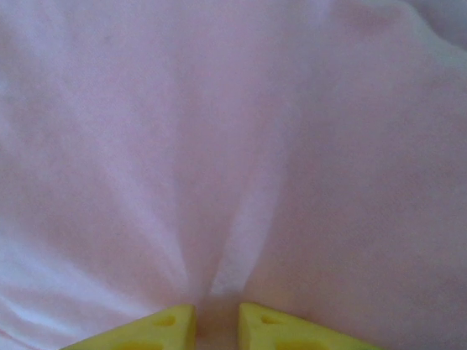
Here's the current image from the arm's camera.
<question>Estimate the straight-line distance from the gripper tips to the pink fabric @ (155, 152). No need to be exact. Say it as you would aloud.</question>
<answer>Five centimetres.</answer>
